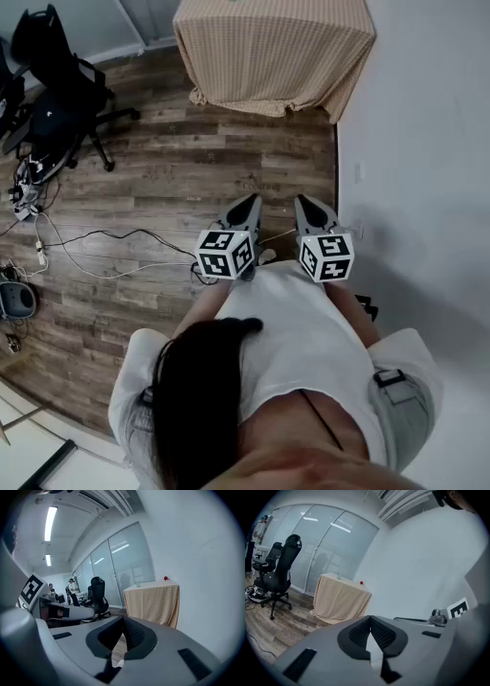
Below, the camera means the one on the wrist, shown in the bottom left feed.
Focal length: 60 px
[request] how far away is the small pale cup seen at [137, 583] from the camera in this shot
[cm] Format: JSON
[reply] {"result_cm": 93.7}
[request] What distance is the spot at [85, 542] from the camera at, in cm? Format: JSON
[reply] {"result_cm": 204.6}
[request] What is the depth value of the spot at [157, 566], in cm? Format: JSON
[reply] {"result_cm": 109.9}
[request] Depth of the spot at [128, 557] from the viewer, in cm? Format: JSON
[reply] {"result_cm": 138.6}
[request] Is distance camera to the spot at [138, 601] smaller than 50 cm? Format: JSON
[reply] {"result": false}
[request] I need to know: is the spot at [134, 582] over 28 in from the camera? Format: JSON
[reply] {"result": true}
